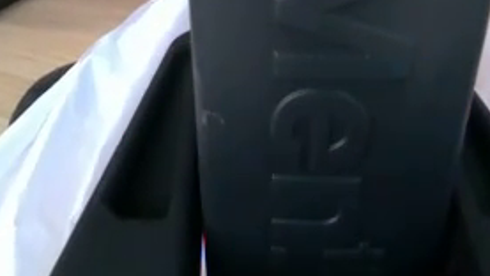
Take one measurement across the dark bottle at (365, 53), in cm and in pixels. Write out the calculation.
Real span ~ 3.3 cm
Endpoints: (195, 53), (478, 53)
Span in the image = 478 - 195 = 283 px
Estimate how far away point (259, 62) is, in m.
0.067
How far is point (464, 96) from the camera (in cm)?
6.9
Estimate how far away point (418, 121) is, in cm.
7.0
